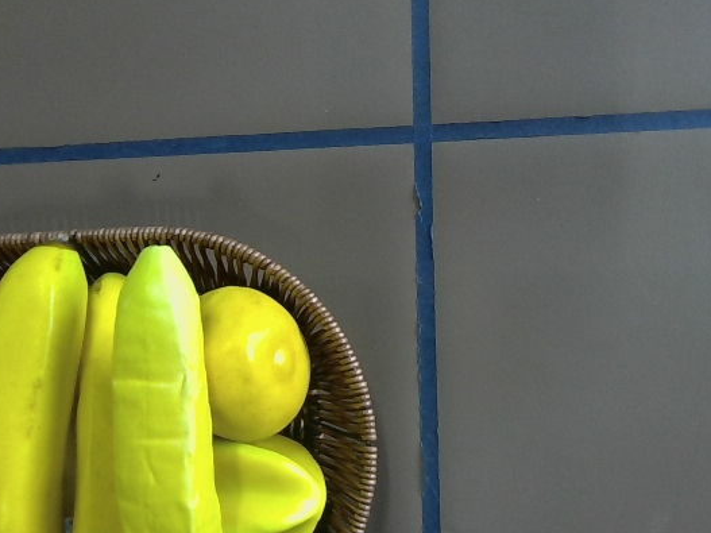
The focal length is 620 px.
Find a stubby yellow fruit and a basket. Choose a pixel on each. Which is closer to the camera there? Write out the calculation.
Stubby yellow fruit: pixel (257, 355), depth: about 29.3 cm
Basket: pixel (333, 425), depth: about 34.6 cm
Compare the depths: 29.3 < 34.6
Closer to the camera: stubby yellow fruit
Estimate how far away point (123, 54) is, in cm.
37.5
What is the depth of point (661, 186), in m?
0.342
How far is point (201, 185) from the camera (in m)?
0.371
